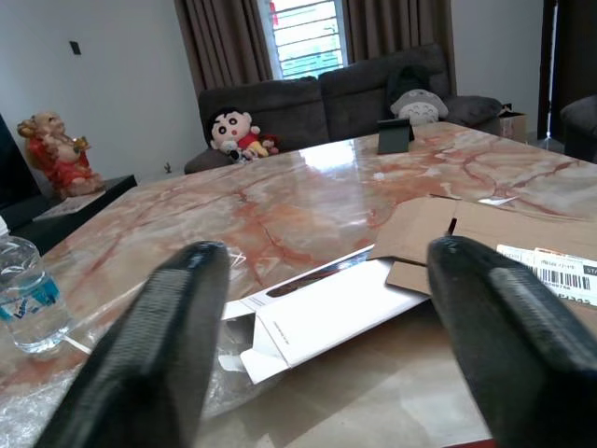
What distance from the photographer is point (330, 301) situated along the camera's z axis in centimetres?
29.0

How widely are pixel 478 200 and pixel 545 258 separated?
209 millimetres

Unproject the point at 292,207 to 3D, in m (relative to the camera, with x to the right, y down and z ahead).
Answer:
(-0.011, -0.024, 0.604)

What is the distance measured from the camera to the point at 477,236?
12.77 inches

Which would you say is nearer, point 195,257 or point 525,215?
point 195,257

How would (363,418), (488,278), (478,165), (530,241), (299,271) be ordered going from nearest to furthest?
(488,278) < (363,418) < (530,241) < (299,271) < (478,165)

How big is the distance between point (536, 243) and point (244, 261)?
0.306 meters

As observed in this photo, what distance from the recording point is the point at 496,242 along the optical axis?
0.316 meters

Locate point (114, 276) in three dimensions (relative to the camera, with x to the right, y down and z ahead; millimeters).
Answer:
(-249, 73, 503)

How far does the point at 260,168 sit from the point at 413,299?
665 millimetres

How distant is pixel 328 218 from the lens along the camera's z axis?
0.529 metres

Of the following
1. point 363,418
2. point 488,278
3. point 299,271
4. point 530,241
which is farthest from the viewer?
point 299,271

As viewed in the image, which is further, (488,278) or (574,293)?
(574,293)

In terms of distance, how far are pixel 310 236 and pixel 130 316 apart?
429 millimetres

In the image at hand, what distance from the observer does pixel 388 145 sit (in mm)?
794

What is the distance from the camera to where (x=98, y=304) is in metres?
0.437

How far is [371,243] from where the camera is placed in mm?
436

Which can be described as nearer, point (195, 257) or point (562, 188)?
point (195, 257)

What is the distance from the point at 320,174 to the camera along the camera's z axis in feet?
2.455

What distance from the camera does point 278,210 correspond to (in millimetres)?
603

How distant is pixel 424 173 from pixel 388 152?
0.172 m

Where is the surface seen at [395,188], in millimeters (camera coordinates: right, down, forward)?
(151, -55, 591)

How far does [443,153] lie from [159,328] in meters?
0.734
